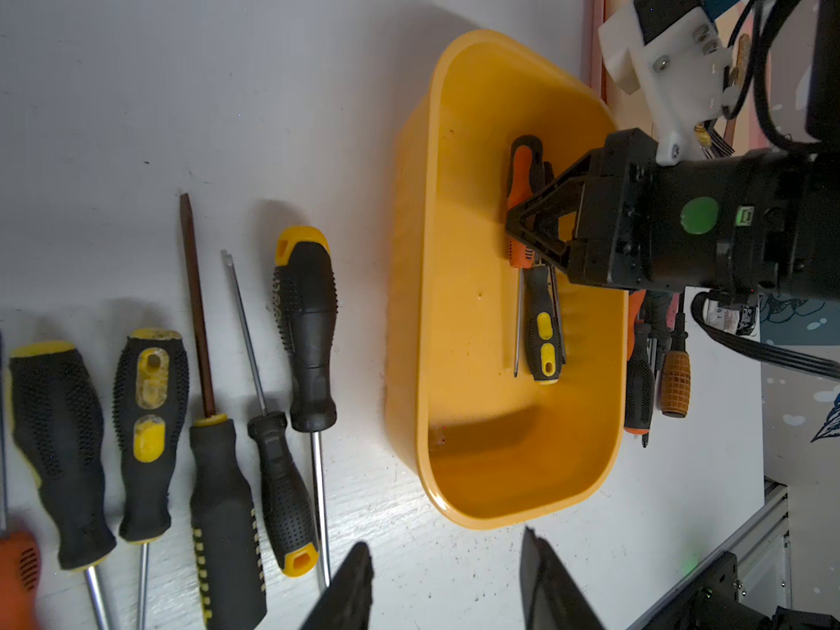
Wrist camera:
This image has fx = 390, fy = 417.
Question: Destination is the black handle at [222, 510]. Moving the yellow box at [509, 446] there: closer to the camera or farther from the camera?
(A) closer (B) farther
Answer: A

Question: How does the black-and-yellow handle at [154, 369] compare with the yellow box at [509, 446] in distance from the camera? Pick farther or closer.
(A) farther (B) closer
Answer: B

Question: Would a person carrying the black handle at [222, 510] over to the yellow box at [509, 446] have to move it toward the right or the left side of the photo?
(A) left (B) right
Answer: B

Question: With the black-and-yellow handle at [154, 369] as the fixed target, is the black handle at [222, 510] moved down or up in the image?
(A) up (B) down
Answer: A

